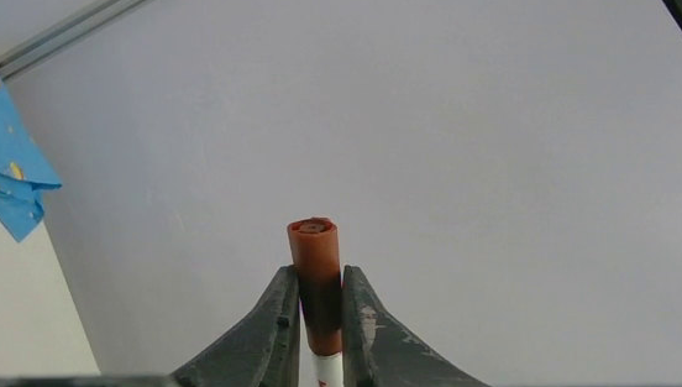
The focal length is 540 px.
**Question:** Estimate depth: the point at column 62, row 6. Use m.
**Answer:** 0.815 m

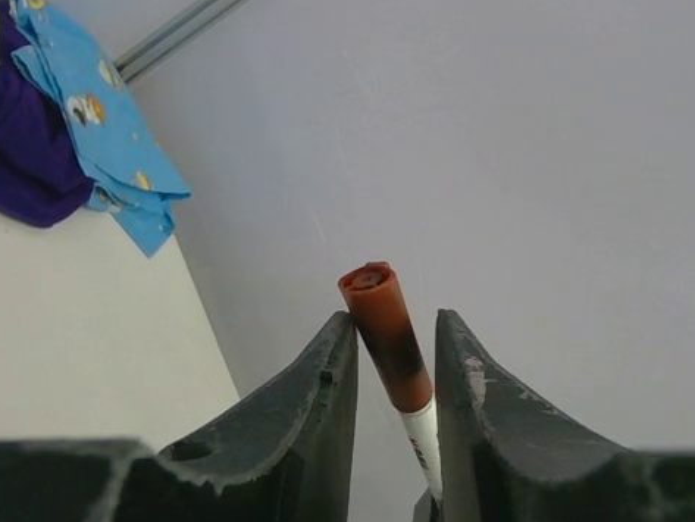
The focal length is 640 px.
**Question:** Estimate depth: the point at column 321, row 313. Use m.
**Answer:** 0.852 m

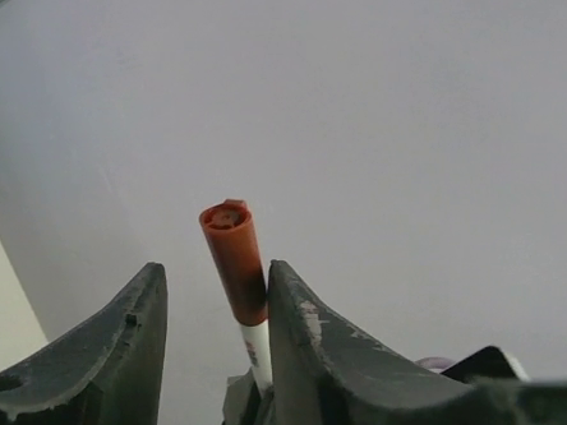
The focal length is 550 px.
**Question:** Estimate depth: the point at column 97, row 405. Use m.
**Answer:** 0.073 m

